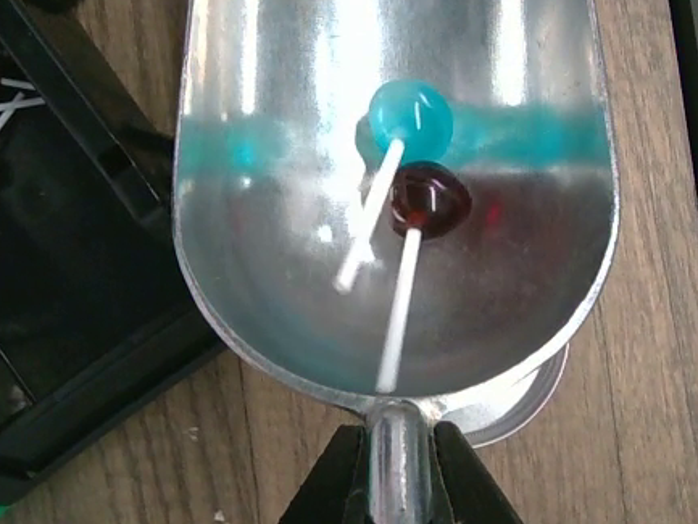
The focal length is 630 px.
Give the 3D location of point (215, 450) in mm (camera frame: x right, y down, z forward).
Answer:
(-51, 72, 251)

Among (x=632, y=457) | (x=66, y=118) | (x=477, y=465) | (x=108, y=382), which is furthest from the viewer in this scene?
(x=632, y=457)

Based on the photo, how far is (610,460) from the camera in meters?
0.232

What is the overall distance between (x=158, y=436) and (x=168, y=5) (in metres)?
0.166

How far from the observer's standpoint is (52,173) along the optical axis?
249 mm

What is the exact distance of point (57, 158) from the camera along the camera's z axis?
0.814ft

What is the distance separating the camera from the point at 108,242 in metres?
0.248

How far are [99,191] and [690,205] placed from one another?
223mm

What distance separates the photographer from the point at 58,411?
0.211m

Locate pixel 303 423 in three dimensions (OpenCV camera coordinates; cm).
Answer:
(-1.7, 6.1, 24.6)

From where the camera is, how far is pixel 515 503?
23.8 cm

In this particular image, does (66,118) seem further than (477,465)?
Yes

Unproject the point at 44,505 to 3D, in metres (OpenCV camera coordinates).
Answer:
(-0.119, 0.095, 0.261)

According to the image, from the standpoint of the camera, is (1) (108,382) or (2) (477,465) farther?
(1) (108,382)

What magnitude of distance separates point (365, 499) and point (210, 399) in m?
0.187

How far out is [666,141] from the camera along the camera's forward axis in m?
0.222

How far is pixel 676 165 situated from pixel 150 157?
181 millimetres

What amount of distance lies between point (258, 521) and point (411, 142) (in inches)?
7.40

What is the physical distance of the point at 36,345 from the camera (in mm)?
253

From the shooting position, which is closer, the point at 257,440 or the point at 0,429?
the point at 0,429

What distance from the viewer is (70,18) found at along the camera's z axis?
0.777 ft

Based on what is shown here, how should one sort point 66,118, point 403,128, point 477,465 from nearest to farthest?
point 477,465, point 403,128, point 66,118

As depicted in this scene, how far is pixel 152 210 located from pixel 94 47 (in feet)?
0.362
